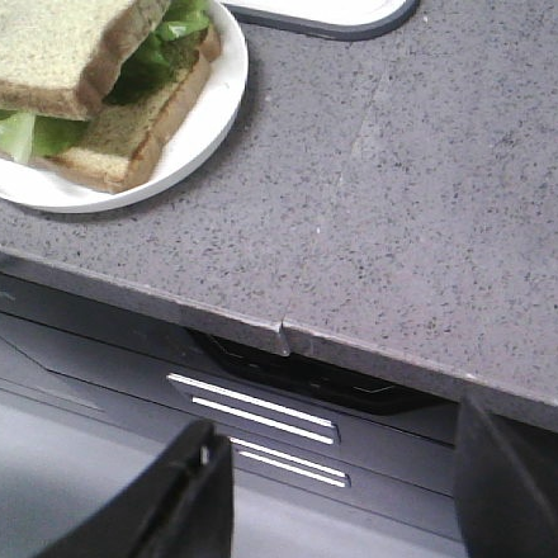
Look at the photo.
(1) Suppose a sheet of paper hides the photo's left half. Would most of the plate located at 36,189 be hidden?
Solution: yes
(2) If one sentence says the bread located at 56,69 is not left of centre and another says the bread located at 56,69 is not right of centre, which sentence is correct, the second or the first?
Solution: the second
